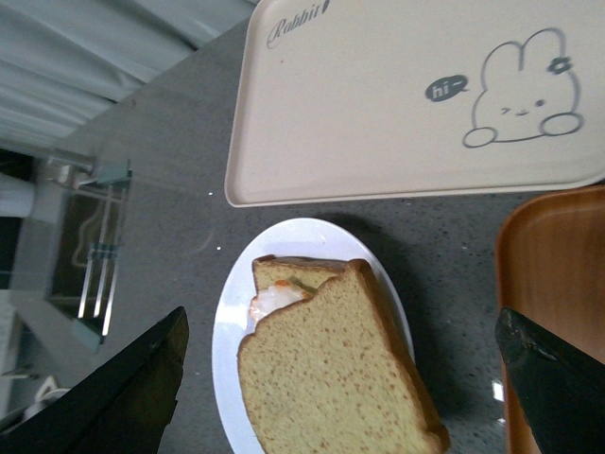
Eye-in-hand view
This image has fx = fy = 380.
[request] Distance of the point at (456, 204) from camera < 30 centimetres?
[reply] Yes
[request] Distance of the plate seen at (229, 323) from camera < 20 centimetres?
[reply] No
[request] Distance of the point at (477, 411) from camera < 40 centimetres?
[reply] Yes
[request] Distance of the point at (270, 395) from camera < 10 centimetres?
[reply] No
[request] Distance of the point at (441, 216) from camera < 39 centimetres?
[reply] Yes
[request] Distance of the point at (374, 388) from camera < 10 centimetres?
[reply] No
